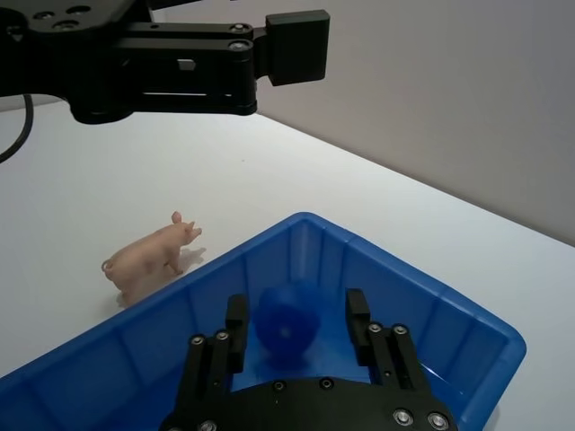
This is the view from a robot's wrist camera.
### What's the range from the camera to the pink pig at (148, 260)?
29.5 cm.

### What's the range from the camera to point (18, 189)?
46.0 cm.

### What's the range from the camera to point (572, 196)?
36.7 cm.

